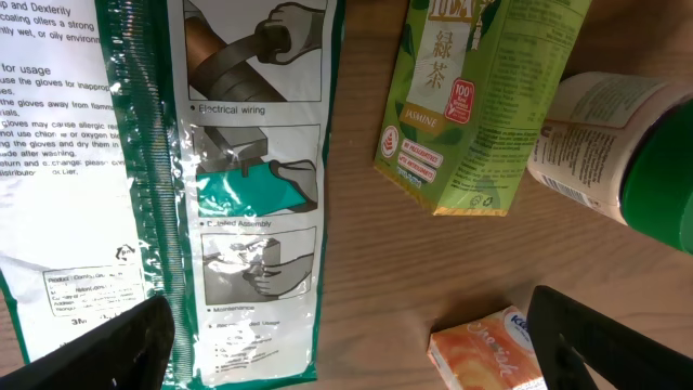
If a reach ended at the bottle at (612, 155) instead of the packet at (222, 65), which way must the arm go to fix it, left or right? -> left
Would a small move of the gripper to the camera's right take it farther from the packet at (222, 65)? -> yes
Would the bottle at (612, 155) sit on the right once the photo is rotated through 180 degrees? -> no
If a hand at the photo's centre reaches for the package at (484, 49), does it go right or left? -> right
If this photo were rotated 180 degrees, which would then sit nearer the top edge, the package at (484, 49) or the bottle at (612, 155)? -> the bottle
